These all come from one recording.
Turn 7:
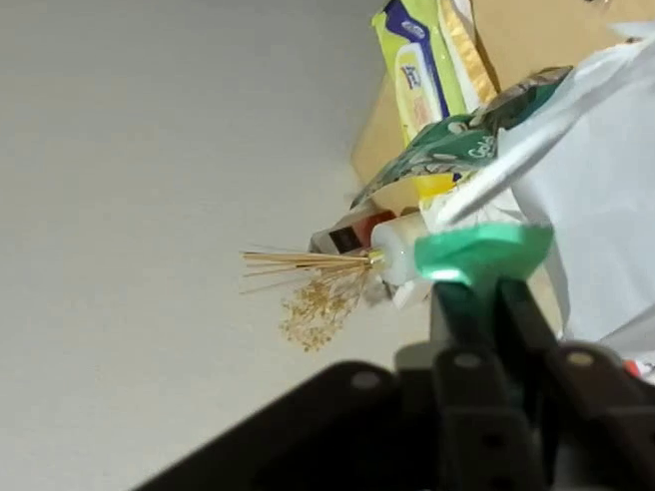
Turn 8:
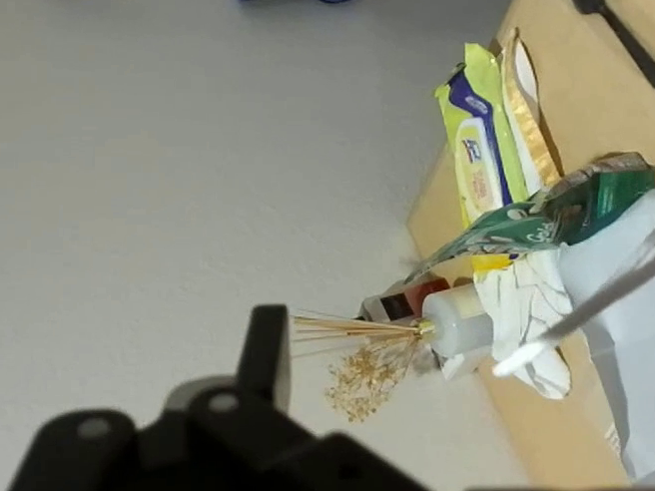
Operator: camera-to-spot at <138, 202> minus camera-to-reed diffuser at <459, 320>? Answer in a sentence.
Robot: The depth gap between the reed diffuser at <459, 320> and the farther spot at <138, 202> is 22.3 centimeters.
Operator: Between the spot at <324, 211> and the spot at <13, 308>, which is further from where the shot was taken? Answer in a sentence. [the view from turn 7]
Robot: Between the spot at <13, 308> and the spot at <324, 211>, the more distant from the lens is the spot at <324, 211>.
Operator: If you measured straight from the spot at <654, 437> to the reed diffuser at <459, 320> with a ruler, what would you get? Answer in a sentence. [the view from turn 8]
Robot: Between the spot at <654, 437> and the reed diffuser at <459, 320>, the distance is 48.6 centimeters.
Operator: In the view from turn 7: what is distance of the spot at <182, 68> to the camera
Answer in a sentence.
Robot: The distance between the lens and the spot at <182, 68> is 111.6 centimeters.
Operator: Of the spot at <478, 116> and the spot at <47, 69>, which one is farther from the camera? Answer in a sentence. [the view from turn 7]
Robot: Between the spot at <47, 69> and the spot at <478, 116>, the object deeper in the scene is the spot at <47, 69>.
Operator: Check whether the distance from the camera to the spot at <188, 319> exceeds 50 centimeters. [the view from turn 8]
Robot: yep
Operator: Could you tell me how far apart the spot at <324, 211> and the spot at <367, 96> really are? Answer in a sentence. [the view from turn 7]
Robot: As the crow flies, the spot at <324, 211> to the spot at <367, 96> is 23.7 centimeters.
